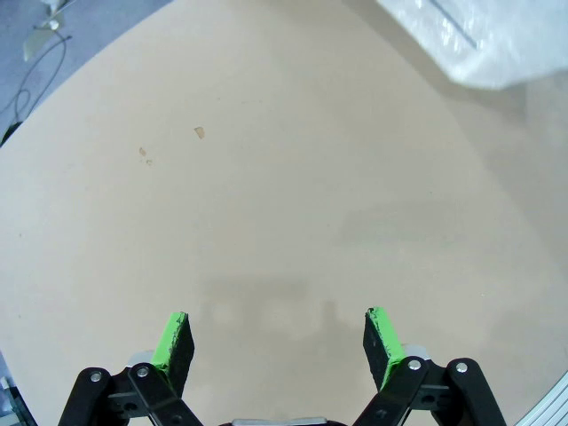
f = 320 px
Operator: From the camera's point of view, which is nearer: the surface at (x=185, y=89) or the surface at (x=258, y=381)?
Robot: the surface at (x=258, y=381)
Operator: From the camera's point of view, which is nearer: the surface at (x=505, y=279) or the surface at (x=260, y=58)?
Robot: the surface at (x=505, y=279)
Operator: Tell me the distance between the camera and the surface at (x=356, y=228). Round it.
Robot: 25 cm
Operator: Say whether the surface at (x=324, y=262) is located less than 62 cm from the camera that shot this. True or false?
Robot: true
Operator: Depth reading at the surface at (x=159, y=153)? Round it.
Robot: 27 cm
